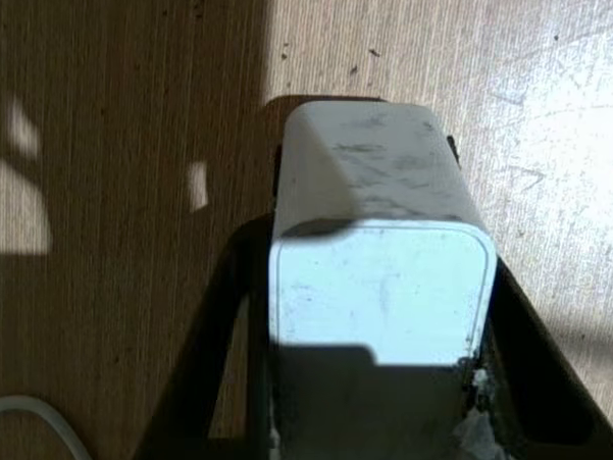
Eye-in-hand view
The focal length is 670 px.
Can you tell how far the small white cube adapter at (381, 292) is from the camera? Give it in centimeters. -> About 9.4 centimeters.
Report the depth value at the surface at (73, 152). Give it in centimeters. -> 14.7 centimeters, roughly.
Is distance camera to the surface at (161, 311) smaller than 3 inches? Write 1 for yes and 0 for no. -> 0
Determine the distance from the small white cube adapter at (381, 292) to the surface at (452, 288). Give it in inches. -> Just about 0.4 inches.
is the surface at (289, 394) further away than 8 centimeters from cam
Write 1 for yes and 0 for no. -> 1
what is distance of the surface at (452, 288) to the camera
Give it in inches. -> Depth: 3.7 inches.
